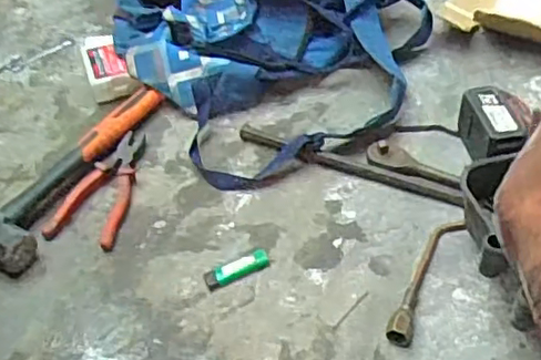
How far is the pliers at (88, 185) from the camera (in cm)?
94.7
